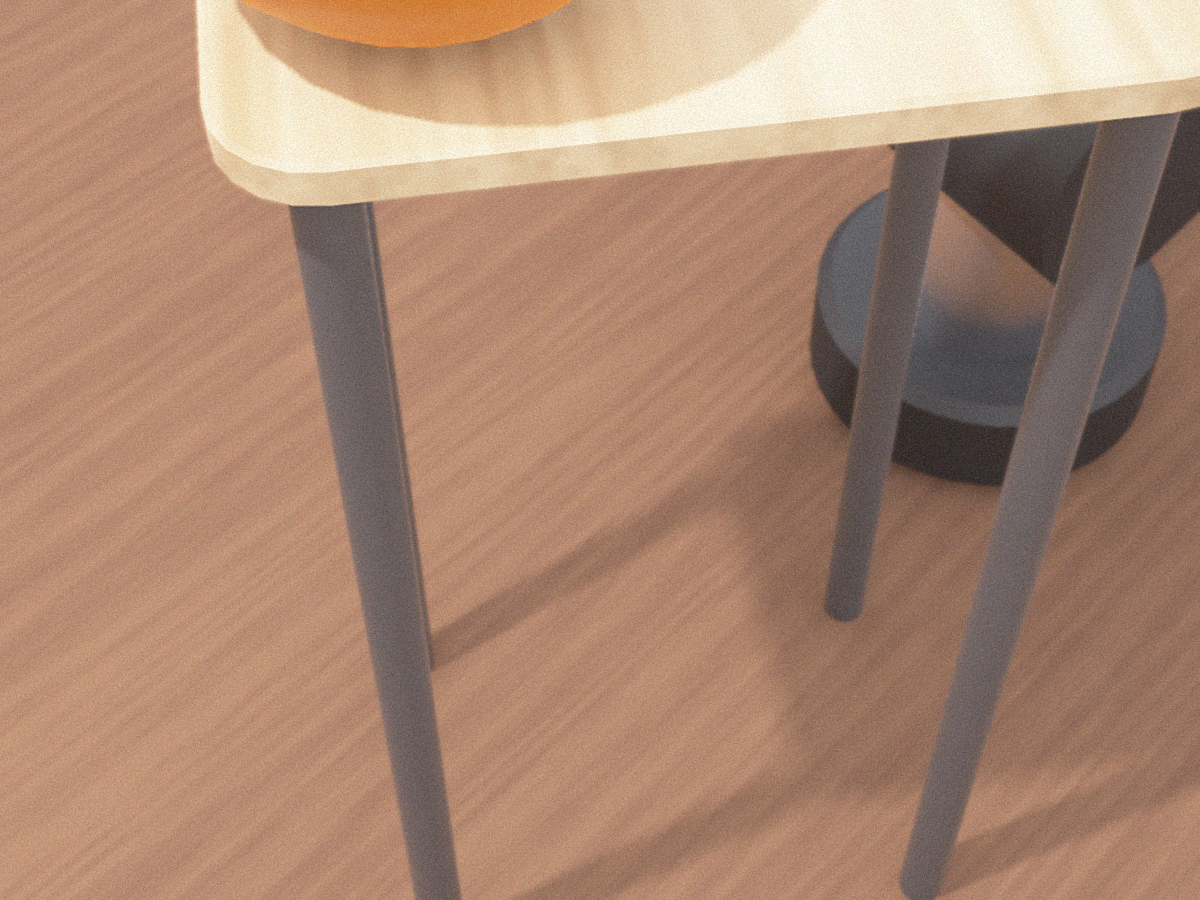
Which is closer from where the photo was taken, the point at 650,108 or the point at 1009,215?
the point at 650,108

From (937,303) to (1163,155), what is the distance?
0.252 meters

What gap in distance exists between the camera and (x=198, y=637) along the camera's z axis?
0.523 meters

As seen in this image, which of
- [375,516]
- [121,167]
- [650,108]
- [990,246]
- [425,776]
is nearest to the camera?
[650,108]

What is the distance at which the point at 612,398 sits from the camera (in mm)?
575

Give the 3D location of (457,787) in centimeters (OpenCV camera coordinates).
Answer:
(-3.7, 8.7, 49.5)

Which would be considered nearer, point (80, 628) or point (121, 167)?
point (80, 628)

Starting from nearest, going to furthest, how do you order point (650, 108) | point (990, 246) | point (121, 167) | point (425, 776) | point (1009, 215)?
point (650, 108) < point (425, 776) < point (1009, 215) < point (990, 246) < point (121, 167)

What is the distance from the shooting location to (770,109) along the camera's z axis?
25.6cm

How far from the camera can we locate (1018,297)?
51.8 cm

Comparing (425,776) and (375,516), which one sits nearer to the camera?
(375,516)

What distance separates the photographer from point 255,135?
25.3 centimetres

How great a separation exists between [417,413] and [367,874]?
149 mm

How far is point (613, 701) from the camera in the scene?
0.510 m

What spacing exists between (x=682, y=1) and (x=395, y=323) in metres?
0.334

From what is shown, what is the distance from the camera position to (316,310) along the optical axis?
0.279 metres

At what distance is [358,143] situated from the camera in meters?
0.252

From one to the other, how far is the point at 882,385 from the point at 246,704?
7.51 inches

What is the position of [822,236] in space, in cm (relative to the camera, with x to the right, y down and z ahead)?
(7.2, -6.9, 61.7)

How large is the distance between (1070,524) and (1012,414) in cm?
4.1

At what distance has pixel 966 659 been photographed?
39.1cm

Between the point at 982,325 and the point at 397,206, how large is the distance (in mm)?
202

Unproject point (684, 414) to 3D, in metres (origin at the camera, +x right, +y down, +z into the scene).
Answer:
(0.025, -0.011, 0.571)
